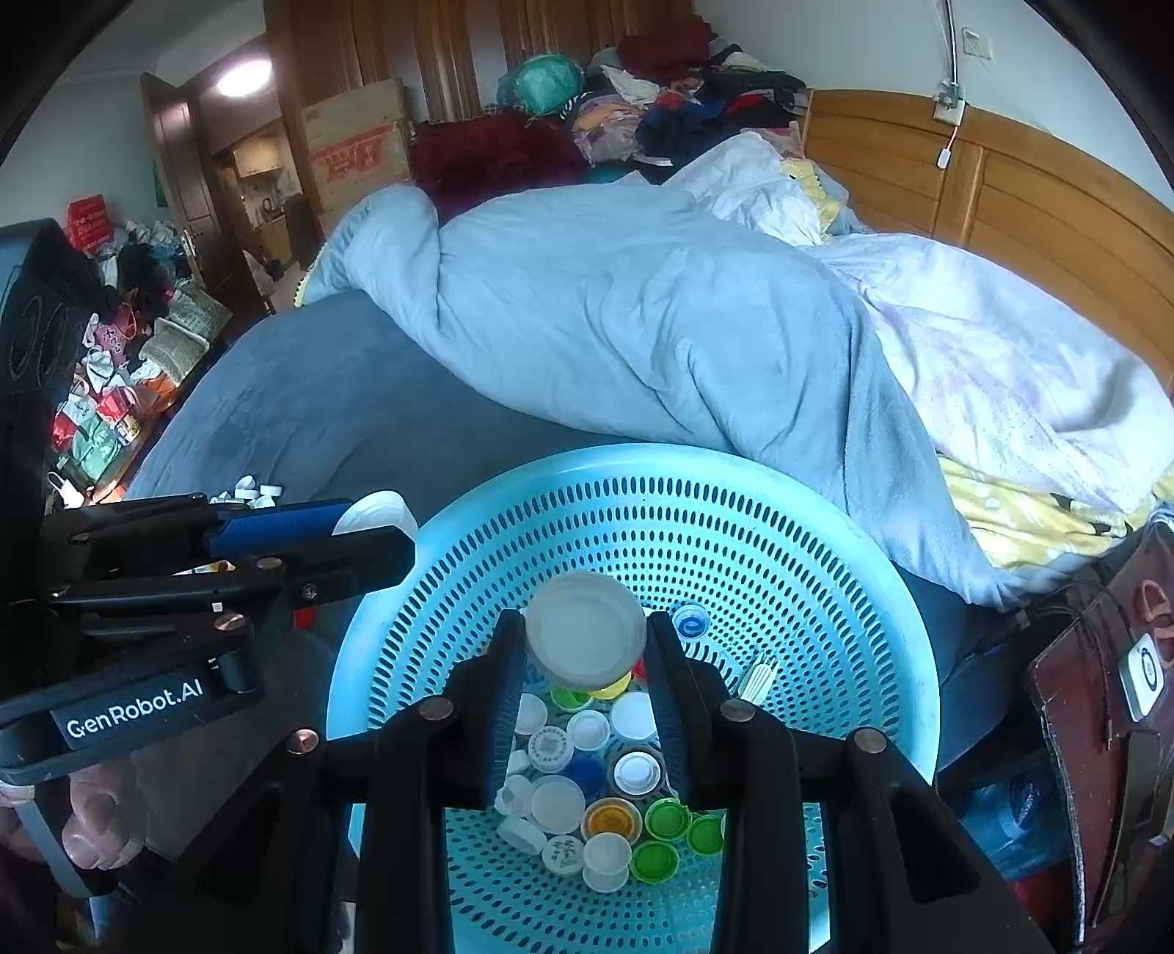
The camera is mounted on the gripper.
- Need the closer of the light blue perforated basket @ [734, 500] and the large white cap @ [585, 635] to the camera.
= large white cap
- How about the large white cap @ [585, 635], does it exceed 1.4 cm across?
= yes
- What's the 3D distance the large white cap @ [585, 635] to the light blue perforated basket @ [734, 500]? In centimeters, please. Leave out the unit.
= 23.9
